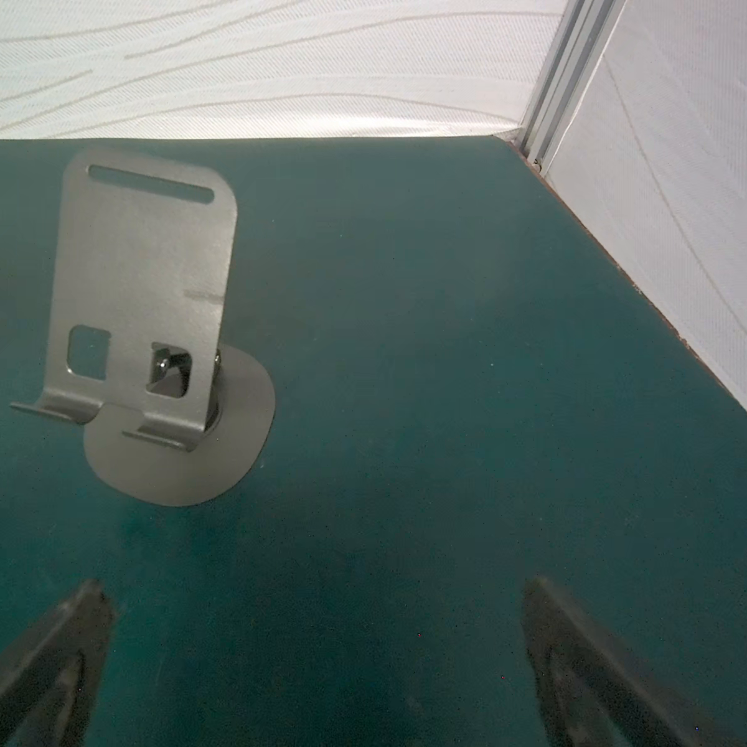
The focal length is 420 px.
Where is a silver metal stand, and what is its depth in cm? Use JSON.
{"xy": [173, 413], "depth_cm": 14.2}
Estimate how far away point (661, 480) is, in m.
0.196
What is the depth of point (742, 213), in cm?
26.8
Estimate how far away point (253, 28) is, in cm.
33.8
